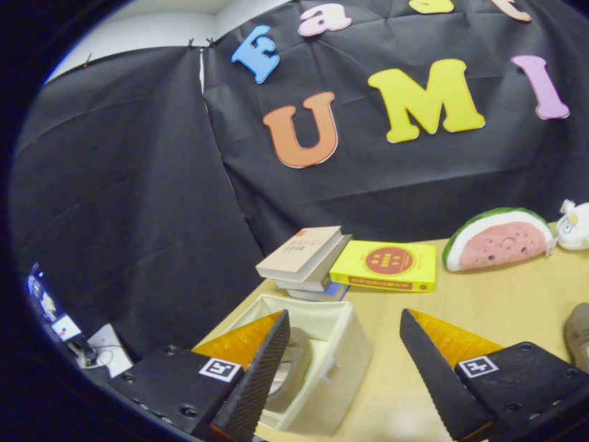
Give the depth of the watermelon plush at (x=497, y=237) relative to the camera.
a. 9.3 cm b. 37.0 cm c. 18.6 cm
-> b
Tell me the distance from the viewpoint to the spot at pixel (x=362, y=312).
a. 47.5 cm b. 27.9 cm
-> a
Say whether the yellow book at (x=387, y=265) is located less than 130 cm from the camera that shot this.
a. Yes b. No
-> a
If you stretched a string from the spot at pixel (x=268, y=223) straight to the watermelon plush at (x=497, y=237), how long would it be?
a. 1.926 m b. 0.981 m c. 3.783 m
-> b
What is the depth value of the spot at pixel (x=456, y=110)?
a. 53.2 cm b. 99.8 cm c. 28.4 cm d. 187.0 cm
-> a
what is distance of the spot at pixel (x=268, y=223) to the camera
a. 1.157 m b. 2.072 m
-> a
